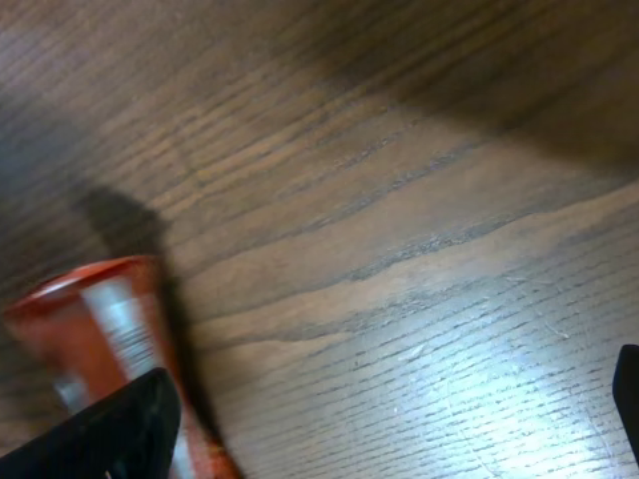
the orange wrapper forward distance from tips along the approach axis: 6 cm
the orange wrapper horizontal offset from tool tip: left: 11 cm
